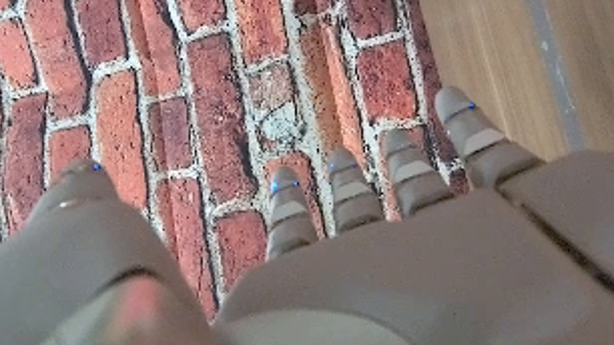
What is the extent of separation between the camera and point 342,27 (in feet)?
1.710

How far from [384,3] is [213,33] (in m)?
0.212

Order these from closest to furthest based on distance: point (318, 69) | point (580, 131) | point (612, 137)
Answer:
point (612, 137)
point (580, 131)
point (318, 69)

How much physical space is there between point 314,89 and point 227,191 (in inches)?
6.01

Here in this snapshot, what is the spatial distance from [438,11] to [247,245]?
319mm

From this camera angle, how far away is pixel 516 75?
0.287m

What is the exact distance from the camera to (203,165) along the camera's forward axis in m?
0.543

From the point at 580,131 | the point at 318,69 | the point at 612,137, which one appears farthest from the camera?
the point at 318,69

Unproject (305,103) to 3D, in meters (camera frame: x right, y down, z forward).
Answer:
(-0.002, -0.078, 0.527)

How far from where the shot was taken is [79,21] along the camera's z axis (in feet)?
1.834

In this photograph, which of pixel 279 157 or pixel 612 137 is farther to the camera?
pixel 279 157

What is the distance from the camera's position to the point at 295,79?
1.731 ft

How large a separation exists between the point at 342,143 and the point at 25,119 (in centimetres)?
42.2

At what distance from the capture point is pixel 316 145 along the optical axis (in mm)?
526

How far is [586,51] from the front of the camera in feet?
0.659

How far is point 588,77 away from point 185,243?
0.455 meters

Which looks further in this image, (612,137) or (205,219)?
(205,219)

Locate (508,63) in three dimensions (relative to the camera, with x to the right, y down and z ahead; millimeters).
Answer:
(134, -68, 293)

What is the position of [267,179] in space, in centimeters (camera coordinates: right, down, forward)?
(-4.7, 0.5, 53.2)

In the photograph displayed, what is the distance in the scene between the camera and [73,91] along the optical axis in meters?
0.574

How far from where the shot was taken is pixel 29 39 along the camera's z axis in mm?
571

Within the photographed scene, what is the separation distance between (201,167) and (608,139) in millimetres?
431

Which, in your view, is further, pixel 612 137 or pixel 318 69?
pixel 318 69
